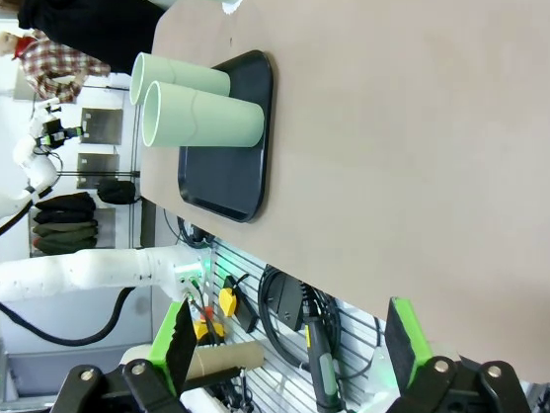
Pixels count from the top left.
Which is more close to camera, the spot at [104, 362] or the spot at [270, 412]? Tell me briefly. The spot at [270, 412] is closer to the camera.
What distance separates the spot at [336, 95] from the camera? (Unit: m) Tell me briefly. 0.39 m from the camera.
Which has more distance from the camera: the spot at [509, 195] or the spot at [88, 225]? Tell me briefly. It's the spot at [88, 225].
